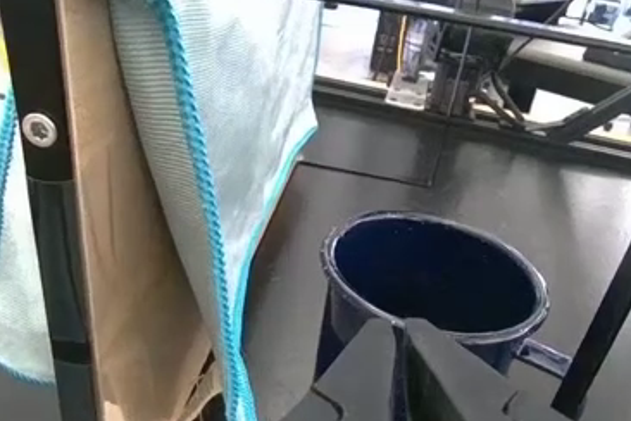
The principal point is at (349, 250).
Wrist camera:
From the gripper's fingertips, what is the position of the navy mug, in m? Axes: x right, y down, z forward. [0.022, -0.012, 0.185]
